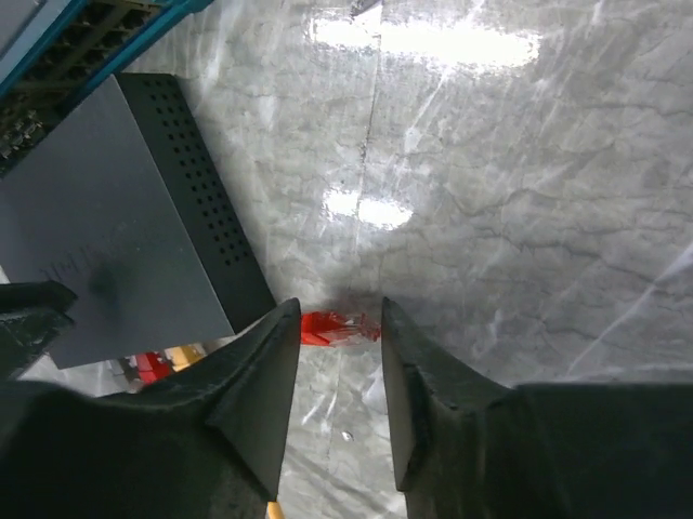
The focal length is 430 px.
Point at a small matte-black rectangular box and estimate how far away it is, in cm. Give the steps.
Location: (116, 211)
Edge pixels: (65, 120), (166, 347)
Size in pixels = √((166 − 65)² + (347 − 120)²) = 248 px
Real size ≈ 9.8 cm
Depth = focal length × real size / size in pixels = 430 × 9.8 / 248 = 17.0 cm
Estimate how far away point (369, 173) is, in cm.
13.7
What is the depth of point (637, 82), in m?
0.10
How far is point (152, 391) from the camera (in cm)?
7.0
